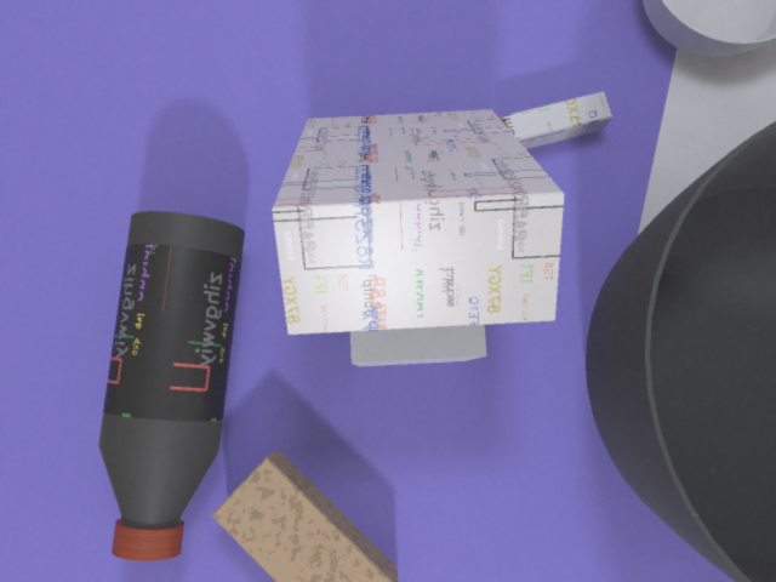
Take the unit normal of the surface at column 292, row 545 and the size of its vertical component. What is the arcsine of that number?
Approx. 90°.
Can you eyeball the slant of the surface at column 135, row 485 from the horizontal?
Approx. 25°.
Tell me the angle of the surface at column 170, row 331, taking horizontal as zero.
Approx. 13°.
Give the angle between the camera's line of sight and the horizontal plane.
Approx. 83°.
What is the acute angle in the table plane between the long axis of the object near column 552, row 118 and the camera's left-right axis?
Approx. 14°.
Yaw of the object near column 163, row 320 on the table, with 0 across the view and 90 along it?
Approx. 85°.
